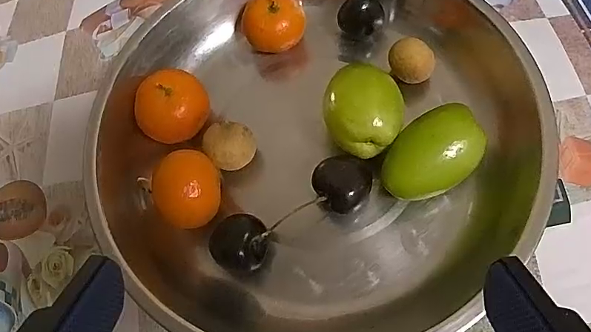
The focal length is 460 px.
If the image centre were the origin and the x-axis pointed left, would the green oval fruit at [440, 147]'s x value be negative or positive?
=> negative
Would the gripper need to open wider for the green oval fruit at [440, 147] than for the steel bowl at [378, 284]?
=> no
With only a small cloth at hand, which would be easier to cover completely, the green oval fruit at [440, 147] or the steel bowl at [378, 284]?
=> the green oval fruit
